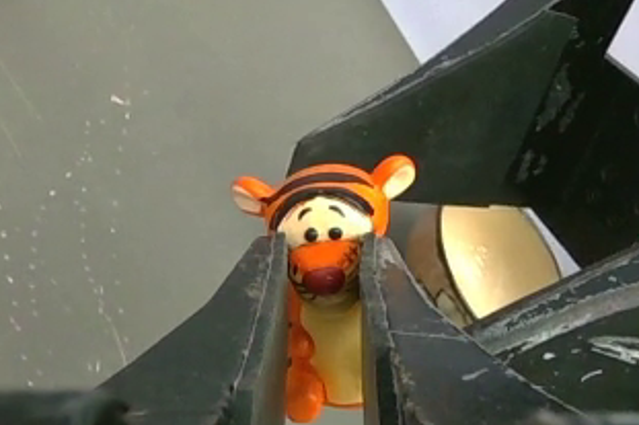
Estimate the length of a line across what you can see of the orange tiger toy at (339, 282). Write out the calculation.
Real span ≈ 4.6 cm
Endpoints: (322, 167), (358, 404)
Span in pixels = √((358 − 322)² + (404 − 167)²) = 240 px
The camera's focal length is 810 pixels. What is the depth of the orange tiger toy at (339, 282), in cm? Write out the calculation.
Depth = focal length × real span / span in pixels = 810 × 4.6 / 240 = 15.5 cm
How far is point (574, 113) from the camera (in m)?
0.217
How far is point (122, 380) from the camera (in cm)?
8.3
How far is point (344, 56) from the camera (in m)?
0.659
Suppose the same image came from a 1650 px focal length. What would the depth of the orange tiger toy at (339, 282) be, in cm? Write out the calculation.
Depth = focal length × real span / span in pixels = 1650 × 4.6 / 240 = 31.6 cm
